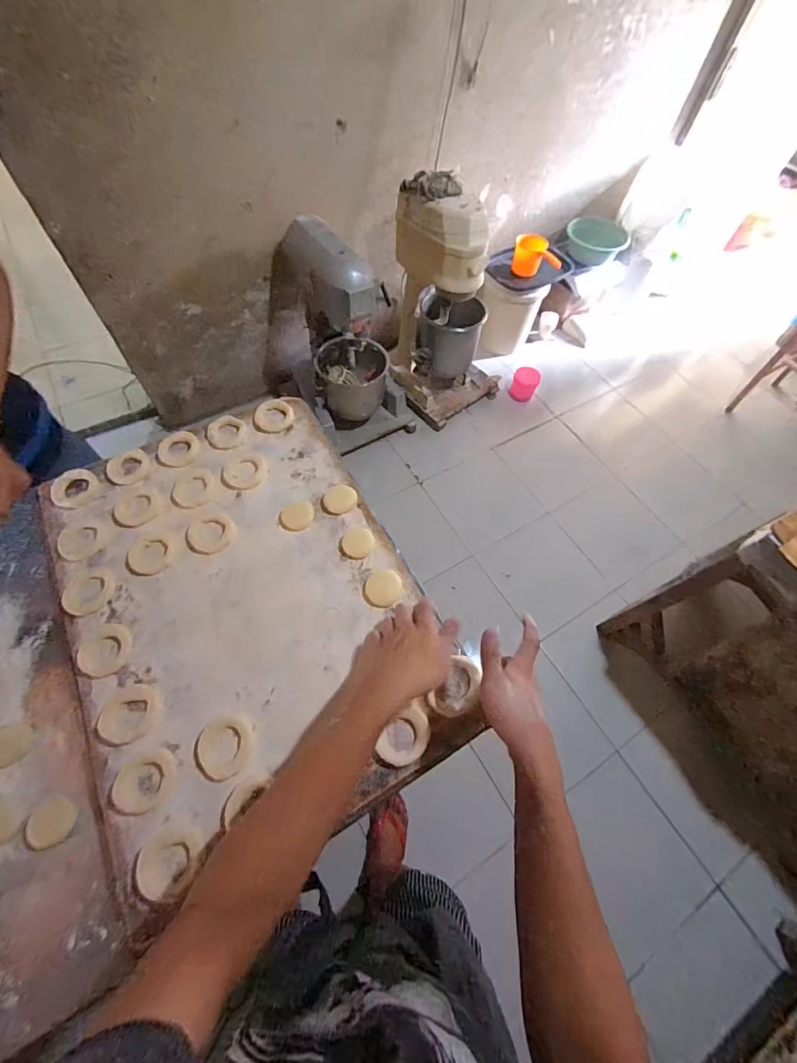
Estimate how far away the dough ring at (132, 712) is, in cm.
47.5
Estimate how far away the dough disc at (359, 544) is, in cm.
59.3
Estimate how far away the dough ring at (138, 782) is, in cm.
44.9
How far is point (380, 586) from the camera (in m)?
0.555
